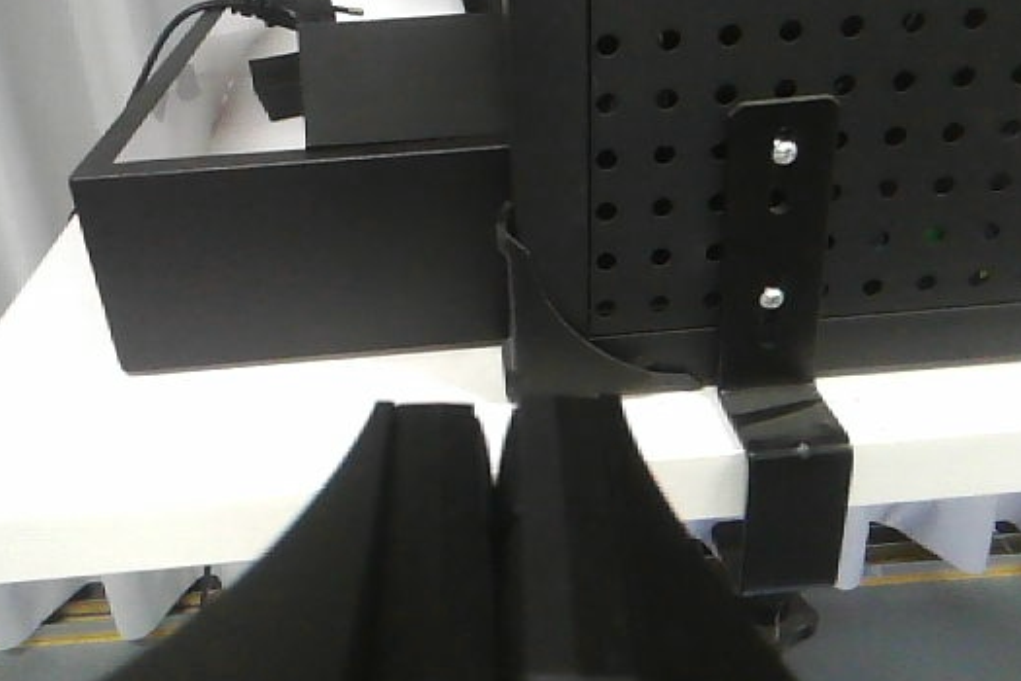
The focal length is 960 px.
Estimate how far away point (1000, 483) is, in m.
0.286
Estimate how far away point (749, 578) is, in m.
0.284
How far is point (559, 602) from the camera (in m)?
0.078
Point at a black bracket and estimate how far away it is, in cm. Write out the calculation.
Location: (782, 141)
Edge pixels: (780, 589), (794, 99)
Size in the image = sqrt((794 - 780)^2 + (589 - 99)^2) = 490 px
Actual size: about 14.4 cm
Distance from the camera = focal length * actual size / size in the image = 960 * 14.4 / 490 = 28.2 cm
